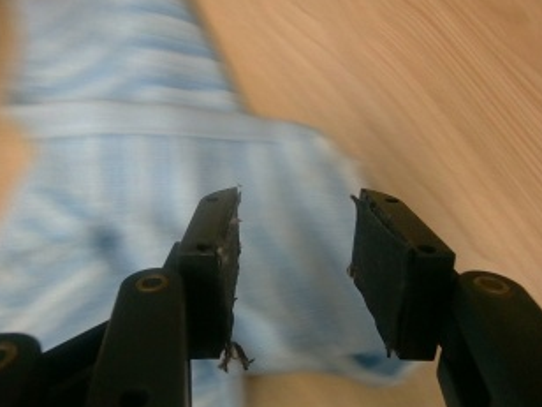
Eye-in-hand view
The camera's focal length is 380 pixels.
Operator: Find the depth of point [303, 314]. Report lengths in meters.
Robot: 0.188
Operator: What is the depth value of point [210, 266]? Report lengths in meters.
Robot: 0.074
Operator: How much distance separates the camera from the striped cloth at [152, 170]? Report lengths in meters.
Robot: 0.197
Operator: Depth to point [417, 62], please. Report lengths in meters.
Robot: 0.204
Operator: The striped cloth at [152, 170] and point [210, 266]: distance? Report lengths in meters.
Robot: 0.136
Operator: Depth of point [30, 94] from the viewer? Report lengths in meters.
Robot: 0.204
